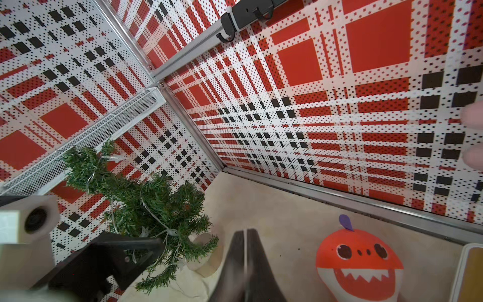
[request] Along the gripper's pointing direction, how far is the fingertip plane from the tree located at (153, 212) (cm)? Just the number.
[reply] 19.4
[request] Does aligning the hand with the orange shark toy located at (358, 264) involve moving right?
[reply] Yes.
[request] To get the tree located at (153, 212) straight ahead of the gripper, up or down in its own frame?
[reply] down
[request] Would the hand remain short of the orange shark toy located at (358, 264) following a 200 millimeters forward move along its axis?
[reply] No.
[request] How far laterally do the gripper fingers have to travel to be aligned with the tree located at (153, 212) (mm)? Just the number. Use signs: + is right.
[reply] -188
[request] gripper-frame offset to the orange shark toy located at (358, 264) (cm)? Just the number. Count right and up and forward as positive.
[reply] 18.1, -18.7, 10.2
